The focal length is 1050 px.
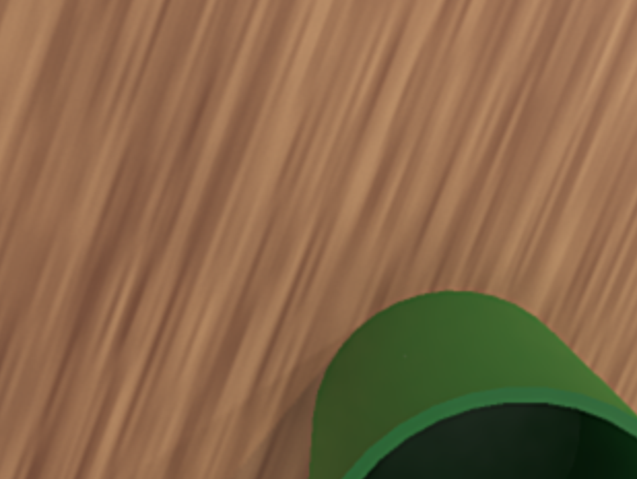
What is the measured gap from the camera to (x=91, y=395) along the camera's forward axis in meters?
0.314

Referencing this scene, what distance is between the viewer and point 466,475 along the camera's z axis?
31.1 cm

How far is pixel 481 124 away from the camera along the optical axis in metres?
0.303

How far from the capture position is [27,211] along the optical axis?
30.8 centimetres

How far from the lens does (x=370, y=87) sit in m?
0.303
